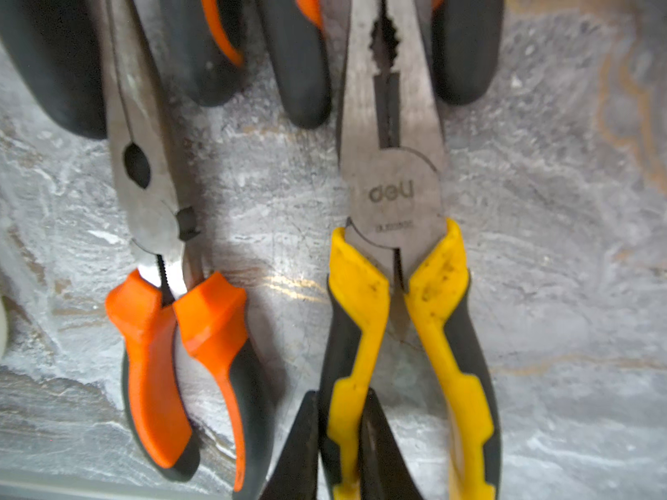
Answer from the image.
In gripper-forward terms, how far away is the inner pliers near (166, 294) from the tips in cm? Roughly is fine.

Looks like 1 centimetre.

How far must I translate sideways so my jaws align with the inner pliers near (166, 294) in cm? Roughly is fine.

6 centimetres to the left, more or less.

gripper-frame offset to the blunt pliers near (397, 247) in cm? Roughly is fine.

That's 1 centimetre to the right, 6 centimetres up and 0 centimetres back.

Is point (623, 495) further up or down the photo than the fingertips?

Point (623, 495) is further down in the photo.

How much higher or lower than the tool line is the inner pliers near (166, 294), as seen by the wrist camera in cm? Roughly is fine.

Nudge it 4 centimetres up.

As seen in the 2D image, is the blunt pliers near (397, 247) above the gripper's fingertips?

Yes.

